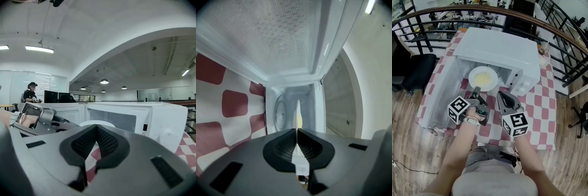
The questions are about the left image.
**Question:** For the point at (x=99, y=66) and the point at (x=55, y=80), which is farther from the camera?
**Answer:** The point at (x=99, y=66)

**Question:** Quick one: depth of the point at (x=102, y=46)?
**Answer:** 1.32 m

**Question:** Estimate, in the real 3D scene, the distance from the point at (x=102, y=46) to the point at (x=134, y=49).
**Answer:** 1.99 m

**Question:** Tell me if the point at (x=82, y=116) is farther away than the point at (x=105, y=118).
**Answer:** Nope

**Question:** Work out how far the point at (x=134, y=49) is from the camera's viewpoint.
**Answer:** 2.02 m

